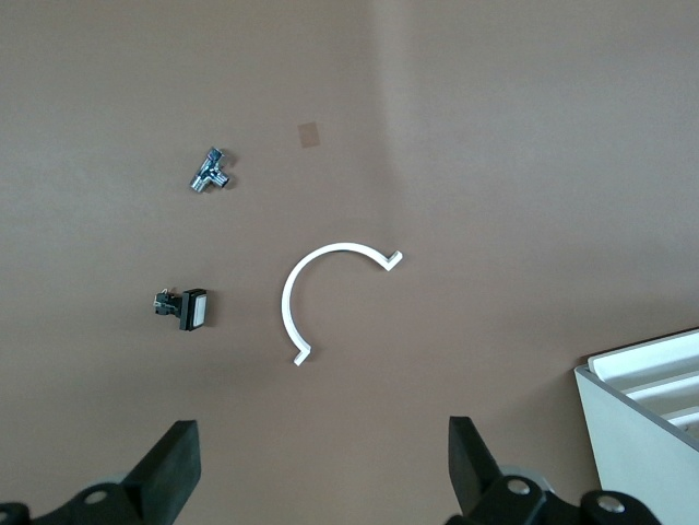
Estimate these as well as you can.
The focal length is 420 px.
In the wrist camera, up or down from the end effector centerline, how far is the white curved strip at (341,246)? Reply in plain English.
=> That's 2.2 in up, gripper frame.
Forward gap along the gripper's pointing direction between gripper tips and the white curved strip at (341,246)? Reply in plain English.
=> The white curved strip at (341,246): 15.3 in.
